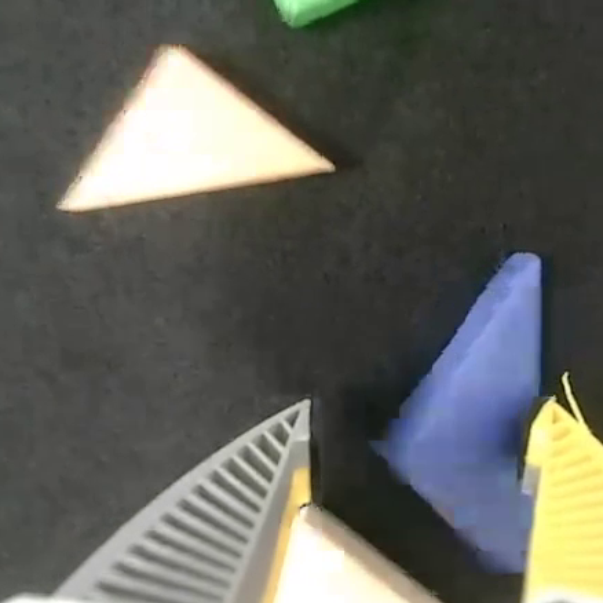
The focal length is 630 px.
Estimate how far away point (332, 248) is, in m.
0.111
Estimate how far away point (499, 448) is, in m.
0.118
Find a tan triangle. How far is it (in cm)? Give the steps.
Location: (187, 136)
Edge pixels: (185, 45), (208, 192)
Apparent size = √((208 - 185)² + (192 - 45)²) = 149 px
True size ≈ 2.4 cm
Depth = focal length × true size / apparent size = 630 × 2.4 / 149 = 10.1 cm
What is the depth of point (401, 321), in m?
0.114
